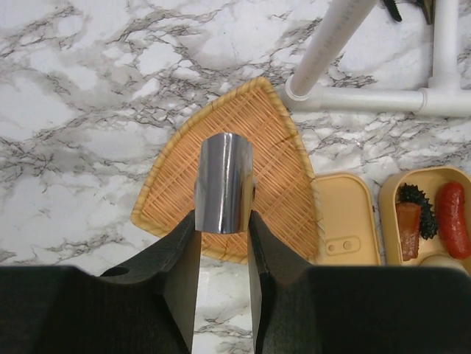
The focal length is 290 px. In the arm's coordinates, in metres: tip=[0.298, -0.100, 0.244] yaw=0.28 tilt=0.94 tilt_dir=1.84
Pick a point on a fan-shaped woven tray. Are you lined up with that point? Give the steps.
Fan-shaped woven tray: at (252, 112)
Where the gripper would land, going straight down: (224, 217)
Error right in the image ≈ 0.029 m
Error up in the image ≈ 0.118 m
Image right, in the arm's axes = (cos(yaw), sin(yaw)) = (cos(0.28), sin(0.28)) = (0.961, 0.276)
Image up, in the arm's axes = (-sin(yaw), cos(yaw)) = (-0.276, 0.961)
Move = error right × image right + error up × image up = 0.029 × (0.961, 0.276) + 0.118 × (-0.276, 0.961) = (-0.005, 0.121) m
New position = tip + move = (0.298, -0.100) + (-0.005, 0.121) = (0.293, 0.021) m
Length of the move = √((-0.005)² + 0.121²) = 0.121 m
Lined up (within 0.02 m)? 0.121 ≥ 0.02, so no
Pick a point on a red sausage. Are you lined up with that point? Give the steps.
Red sausage: at (450, 197)
Where the gripper would land, going straight down: (224, 217)
Error right in the image ≈ 0.271 m
Error up in the image ≈ 0.012 m
Image right, in the arm's axes = (cos(yaw), sin(yaw)) = (cos(0.28), sin(0.28)) = (0.961, 0.276)
Image up, in the arm's axes = (-sin(yaw), cos(yaw)) = (-0.276, 0.961)
Move = error right × image right + error up × image up = 0.271 × (0.961, 0.276) + 0.012 × (-0.276, 0.961) = (0.257, 0.086) m
New position = tip + move = (0.298, -0.100) + (0.257, 0.086) = (0.555, -0.014) m
Length of the move = √(0.257² + 0.086²) = 0.271 m
Lined up (within 0.02 m)? 0.271 ≥ 0.02, so no
